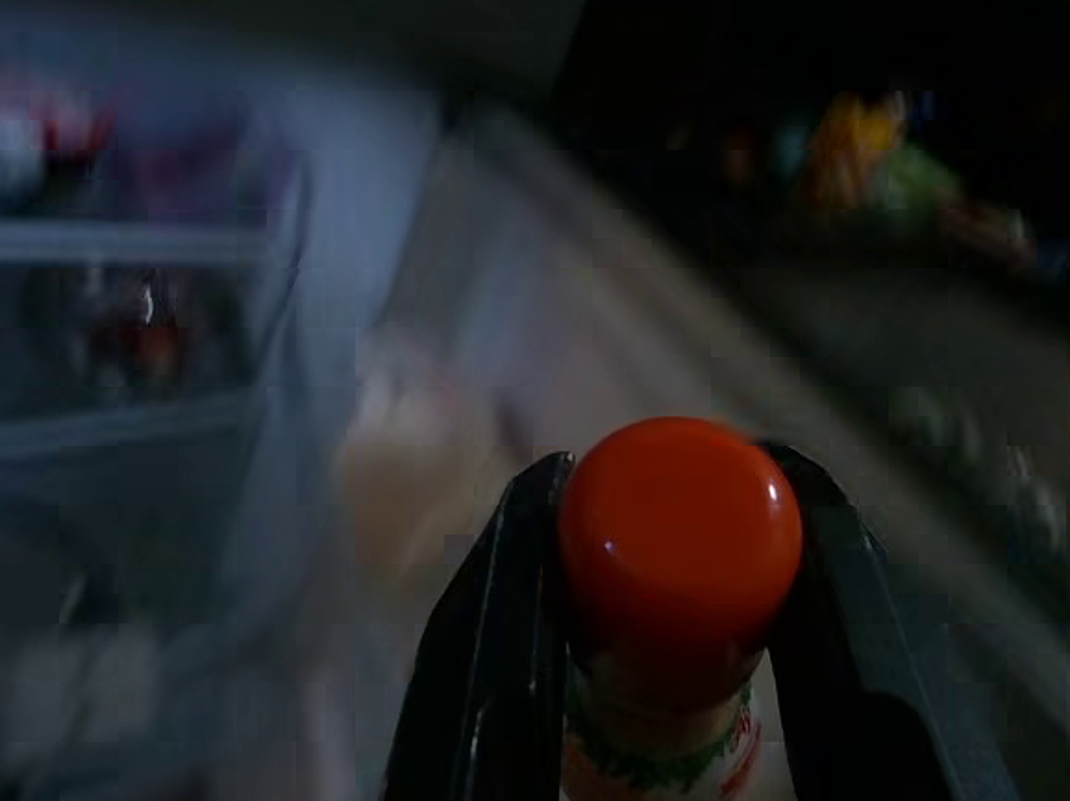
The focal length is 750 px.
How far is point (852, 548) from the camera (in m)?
0.077
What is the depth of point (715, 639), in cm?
7.2
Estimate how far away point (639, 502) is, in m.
0.077
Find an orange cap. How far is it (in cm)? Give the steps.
Pixel: (680, 522)
Endpoints: (654, 669), (703, 420)
Size in the image = √((703 − 654)² + (669 − 420)²) = 254 px
True size ≈ 2.7 cm
Distance from the camera = focal length × true size ÷ size in the image = 750 × 2.7 ÷ 254 = 8.0 cm
